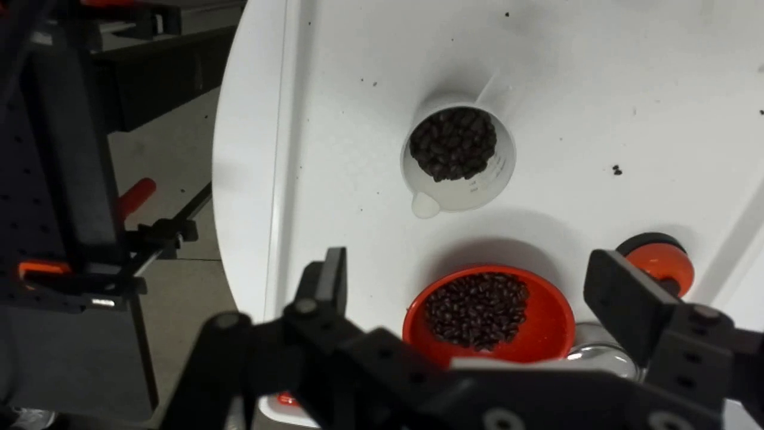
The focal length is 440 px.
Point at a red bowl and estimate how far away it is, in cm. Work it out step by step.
Location: (542, 342)
Edge pixels: (404, 321), (571, 309)
Apparent span = sqrt((571 - 404)**2 + (321 - 309)**2) = 167 px
Real span ~ 16.4 cm
Depth = focal length * real span / apparent span = 440 * 16.4 / 167 = 43.2 cm
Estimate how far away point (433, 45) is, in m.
0.37
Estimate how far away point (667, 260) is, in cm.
41.5
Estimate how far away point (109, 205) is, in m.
0.37
